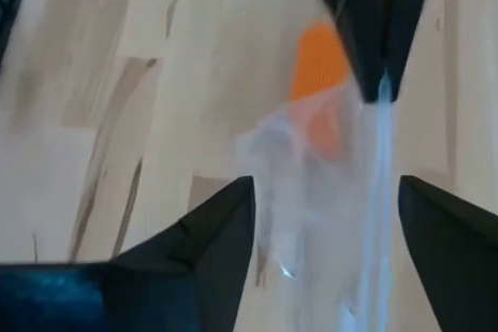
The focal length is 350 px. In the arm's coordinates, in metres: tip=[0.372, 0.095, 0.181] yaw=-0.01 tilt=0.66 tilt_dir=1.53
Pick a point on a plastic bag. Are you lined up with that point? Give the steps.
Plastic bag: pixel (315, 156)
Spot straight below the gripper: (303, 227)
Offset right in the picture: about 0.010 m
Offset up in the picture: about 0.059 m
Picture right, in the arm's axes = (cos(yaw), sin(yaw)) = (cos(-0.01), sin(-0.01)) = (1.000, -0.010)
Picture up, in the arm's axes = (-sin(yaw), cos(yaw)) = (0.010, 1.000)
Move = offset right * picture right + offset up * picture up = 0.010 * (1.000, -0.010) + 0.059 * (0.010, 1.000) = (0.011, 0.059) m
Goal = tip + move = (0.372, 0.095) + (0.011, 0.059) = (0.383, 0.154) m
Length of the move = sqrt(0.011^2 + 0.059^2) = 0.060 m
Lined up (within 0.02 m)? 0.060 >= 0.02, so no
